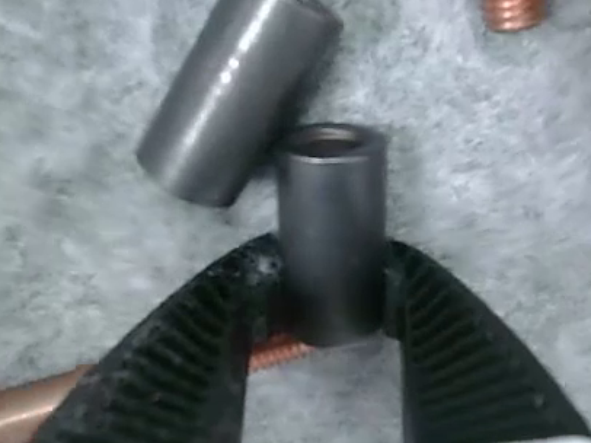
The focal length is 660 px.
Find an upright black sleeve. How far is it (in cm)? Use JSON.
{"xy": [329, 229], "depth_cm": 10.0}
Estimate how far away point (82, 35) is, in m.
0.104
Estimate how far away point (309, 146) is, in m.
0.099
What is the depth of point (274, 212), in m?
0.112
